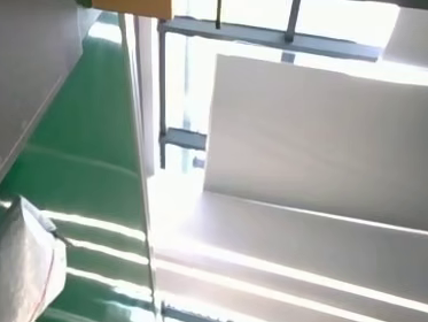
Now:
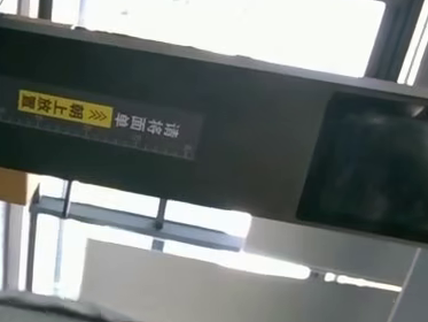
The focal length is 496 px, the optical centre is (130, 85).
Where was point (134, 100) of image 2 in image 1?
out of view
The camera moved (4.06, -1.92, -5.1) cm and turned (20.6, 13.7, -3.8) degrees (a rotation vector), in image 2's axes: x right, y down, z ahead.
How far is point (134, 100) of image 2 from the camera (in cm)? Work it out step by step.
In image 1: out of view, so can't triangulate
Estimated depth: about 45.1 cm
